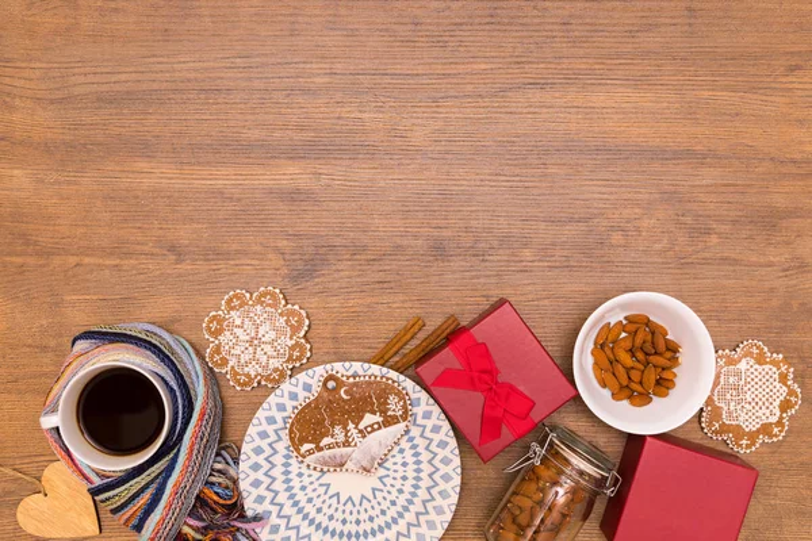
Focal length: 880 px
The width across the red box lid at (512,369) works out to 10.1 centimeters.
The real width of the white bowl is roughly 12.2 centimeters.
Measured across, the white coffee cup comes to 8.7 centimeters.
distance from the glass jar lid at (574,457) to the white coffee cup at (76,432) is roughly 41.7 centimeters
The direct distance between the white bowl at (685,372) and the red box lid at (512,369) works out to 15.4 centimeters.
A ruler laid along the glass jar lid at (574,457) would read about 8.2 centimeters.
